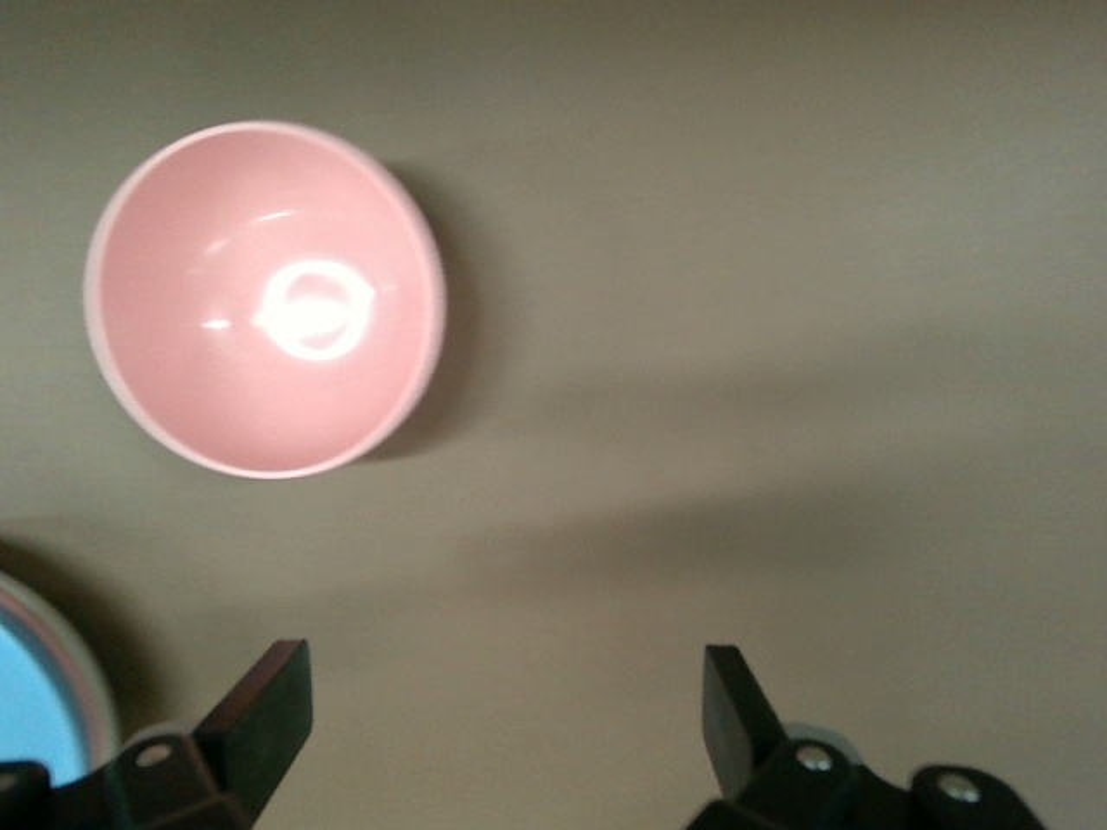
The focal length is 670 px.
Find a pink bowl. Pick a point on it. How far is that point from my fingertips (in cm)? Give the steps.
Where the fingertips would meet: pixel (513, 661), depth ~ 16.4 cm
Pink bowl: pixel (267, 294), depth ~ 30.2 cm
Ahead = object depth - fingertip depth = 30.2 - 16.4 = 13.8 cm
Right of the fingertips ~ -12.1 cm
Down from the fingertips ~ -11.5 cm
Straight-line distance = sqrt(ahead**2 + right**2 + down**2) = sqrt(13.8**2 + (-12.1)**2 + (-11.5)**2) = 21.7 cm
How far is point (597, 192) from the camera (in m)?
0.307
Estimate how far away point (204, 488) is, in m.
0.323
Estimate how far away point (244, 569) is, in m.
0.326
